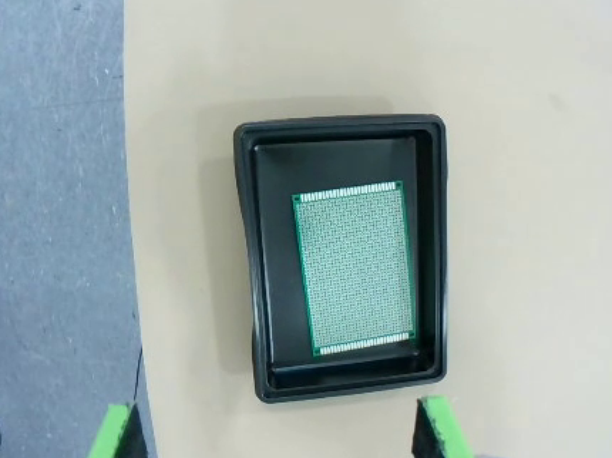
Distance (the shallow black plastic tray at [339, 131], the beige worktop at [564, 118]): 20 centimetres
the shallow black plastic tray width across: 13 centimetres
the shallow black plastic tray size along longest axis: 19 centimetres
